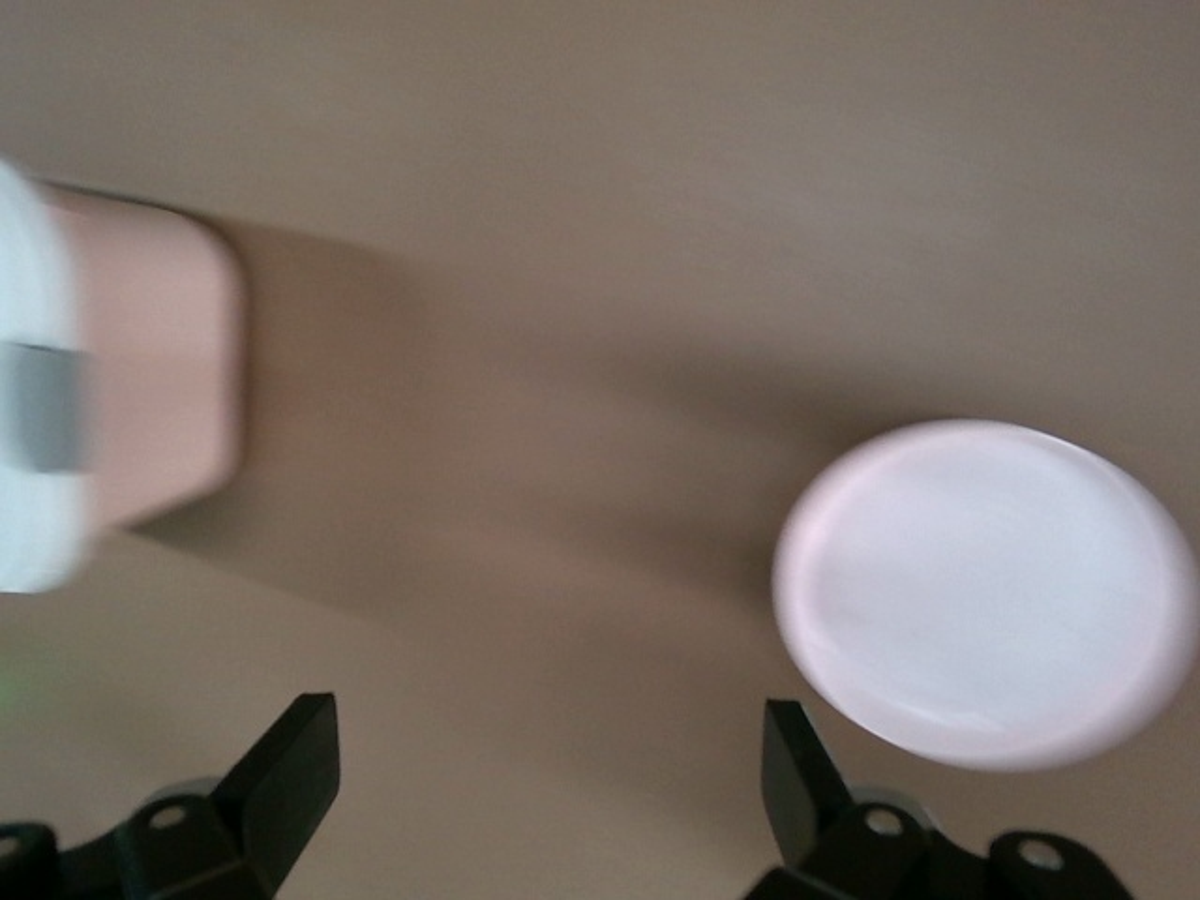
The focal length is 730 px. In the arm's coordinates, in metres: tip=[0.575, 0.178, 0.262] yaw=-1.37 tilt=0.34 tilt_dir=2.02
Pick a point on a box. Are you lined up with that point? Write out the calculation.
Box: pixel (115, 394)
Going straight down, the gripper lands at: (735, 467)
Offset right in the picture ≈ -0.323 m
Offset up in the picture ≈ 0.047 m
Picture right, in the arm's axes = (cos(yaw), sin(yaw)) = (cos(-1.37), sin(-1.37)) = (0.199, -0.980)
Picture up, in the arm's axes = (-sin(yaw), cos(yaw)) = (0.980, 0.199)
Move = offset right · picture right + offset up · picture up = -0.323 · (0.199, -0.980) + 0.047 · (0.980, 0.199) = (-0.018, 0.326) m
New position = tip + move = (0.575, 0.178) + (-0.018, 0.326) = (0.557, 0.504) m
Distance to move = √((-0.018)² + 0.326²) = 0.326 m
Lined up (within 0.02 m)? 0.326 ≥ 0.02, so no
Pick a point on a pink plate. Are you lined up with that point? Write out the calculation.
Pink plate: pixel (985, 591)
Going straight down, the gripper lands at: (735, 467)
Offset right in the picture ≈ 0.134 m
Offset up in the picture ≈ -0.061 m
Picture right, in the arm's axes = (cos(yaw), sin(yaw)) = (cos(-1.37), sin(-1.37)) = (0.199, -0.980)
Picture up, in the arm's axes = (-sin(yaw), cos(yaw)) = (0.980, 0.199)
Move = offset right · picture right + offset up · picture up = 0.134 · (0.199, -0.980) + (-0.061) · (0.980, 0.199) = (-0.033, -0.143) m
New position = tip + move = (0.575, 0.178) + (-0.033, -0.143) = (0.542, 0.035) m
Distance to move = √((-0.033)² + (-0.143)²) = 0.147 m
Lined up (within 0.02 m)? 0.147 ≥ 0.02, so no
